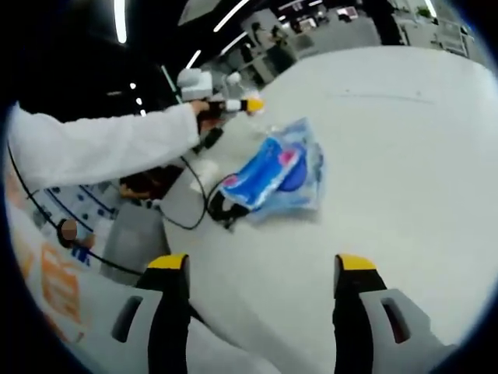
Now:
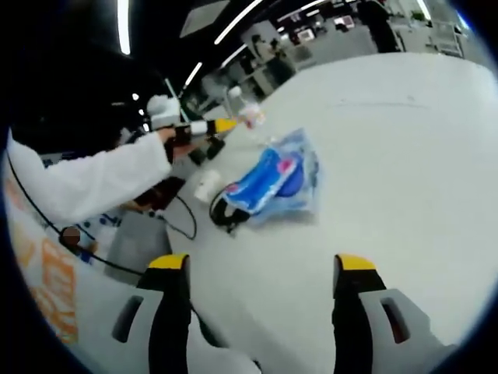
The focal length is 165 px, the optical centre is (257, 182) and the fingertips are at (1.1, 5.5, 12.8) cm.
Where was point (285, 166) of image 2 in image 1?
[287, 158]
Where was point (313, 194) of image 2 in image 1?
[317, 189]
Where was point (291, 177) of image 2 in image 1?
[293, 170]
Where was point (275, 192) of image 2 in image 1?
[277, 185]
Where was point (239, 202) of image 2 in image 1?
[237, 197]
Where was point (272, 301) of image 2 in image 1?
[275, 302]
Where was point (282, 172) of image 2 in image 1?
[283, 164]
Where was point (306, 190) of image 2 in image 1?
[309, 185]
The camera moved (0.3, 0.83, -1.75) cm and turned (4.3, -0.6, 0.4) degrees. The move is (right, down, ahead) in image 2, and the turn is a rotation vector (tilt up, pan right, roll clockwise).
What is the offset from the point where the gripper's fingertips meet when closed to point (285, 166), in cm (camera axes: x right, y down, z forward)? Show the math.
In image 1: (287, 158)
Lens distortion: small
Corrected for the turn = (287, 158) rotated by (-4.3, 0.6, -0.4) degrees = (288, 170)
Shift in y = 170 - 166 = 4 px, too small to triangulate
Depth ≈ 30.1 cm
Right of the camera = (x - centre x) * depth / focal length = (285 - 257) * 30.1 / 165 = 5.1 cm
Down from the camera = (y - centre y) * depth / focal length = (166 - 182) * 30.1 / 165 = -2.9 cm
Offset = (right, down, depth) - fingertips = (5.1, -2.9, 30.1) - (1.1, 5.5, 12.8) = (4.0, -8.4, 17.3) cm
Would closing now pinch that exact spot? no
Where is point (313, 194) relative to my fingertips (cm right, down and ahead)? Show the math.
In image 1: (317, 189)
Lens distortion: small
Corrected for the turn = (317, 189) rotated by (-4.3, 0.6, -0.4) degrees = (319, 201)
Shift in y = 201 - 194 = 7 px, too small to triangulate
Depth ≈ 22.8 cm
Right of the camera ≈ 8.0 cm
Down from the camera ≈ 1.7 cm
Offset = (right, down, depth) - fingertips = (8.0, 1.7, 22.8) - (1.1, 5.5, 12.8) = (6.9, -3.8, 10.0) cm
Would closing now pinch that exact spot? no
